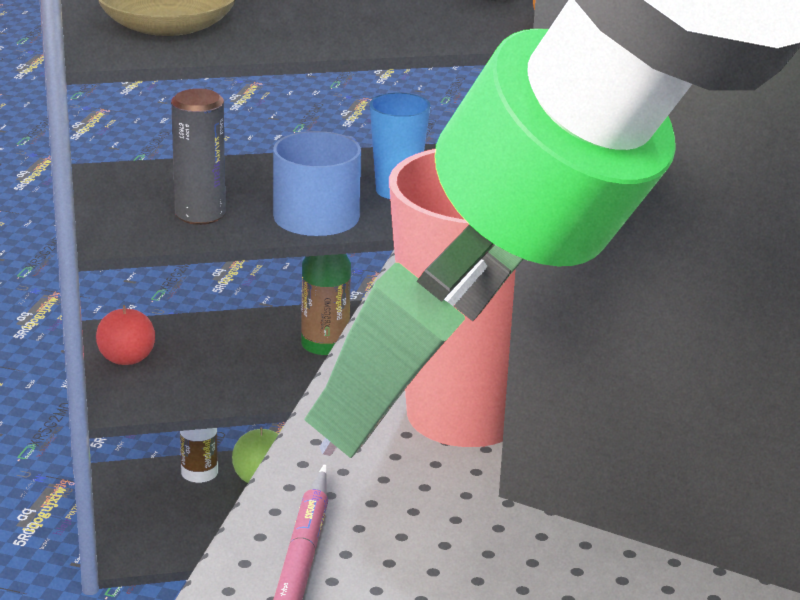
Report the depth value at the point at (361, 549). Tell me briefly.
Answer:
69.1 cm from the camera.
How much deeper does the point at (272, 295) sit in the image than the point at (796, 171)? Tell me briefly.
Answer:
194.6 cm behind.
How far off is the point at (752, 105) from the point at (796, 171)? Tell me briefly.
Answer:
They're about 2.7 cm apart.
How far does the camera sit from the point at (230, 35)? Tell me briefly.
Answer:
I'd estimate 175.1 cm.
